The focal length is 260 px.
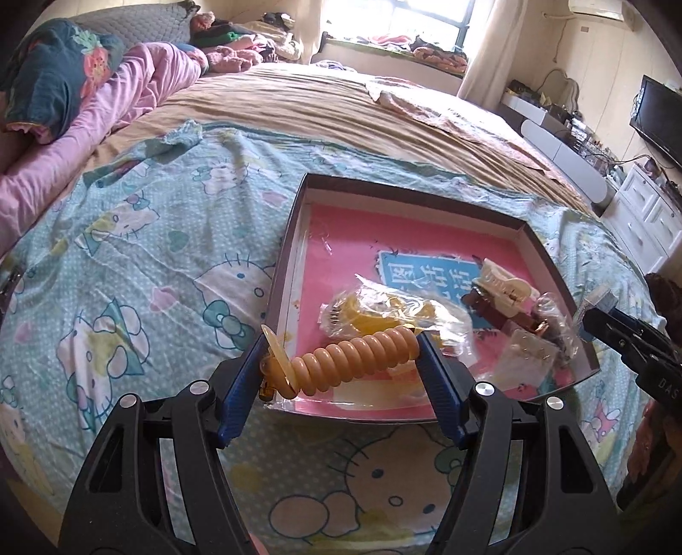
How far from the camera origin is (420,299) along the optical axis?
163 mm

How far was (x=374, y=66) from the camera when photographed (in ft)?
6.598

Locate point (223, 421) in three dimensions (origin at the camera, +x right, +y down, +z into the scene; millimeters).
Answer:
(-34, 43, 63)

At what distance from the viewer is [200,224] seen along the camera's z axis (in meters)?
0.241

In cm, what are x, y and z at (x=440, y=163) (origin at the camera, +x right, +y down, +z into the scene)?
(19.3, -21.0, 45.1)

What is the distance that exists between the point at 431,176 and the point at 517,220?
16.0 centimetres

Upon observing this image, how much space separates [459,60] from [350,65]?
1.134 metres

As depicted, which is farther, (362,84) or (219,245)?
(362,84)

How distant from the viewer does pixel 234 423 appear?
2.66 inches

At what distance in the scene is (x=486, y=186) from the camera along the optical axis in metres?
0.414

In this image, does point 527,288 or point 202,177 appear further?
point 202,177

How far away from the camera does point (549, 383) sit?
6.93 inches

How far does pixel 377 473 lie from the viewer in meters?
0.123

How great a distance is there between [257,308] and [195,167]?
0.862 feet

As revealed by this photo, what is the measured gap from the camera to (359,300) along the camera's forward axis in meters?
0.163

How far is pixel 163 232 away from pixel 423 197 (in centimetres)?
28.5

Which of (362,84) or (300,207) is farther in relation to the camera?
(362,84)

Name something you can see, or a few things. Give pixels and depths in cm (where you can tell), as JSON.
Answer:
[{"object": "shallow box lid", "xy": [294, 239]}, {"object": "brown clip", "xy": [490, 305], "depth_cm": 20.0}, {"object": "pink quilt", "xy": [128, 98]}, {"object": "bed", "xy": [320, 103], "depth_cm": 60.6}, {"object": "Hello Kitty sheet", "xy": [149, 256], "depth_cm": 20.2}, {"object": "orange spiral hair tie", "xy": [356, 359]}]
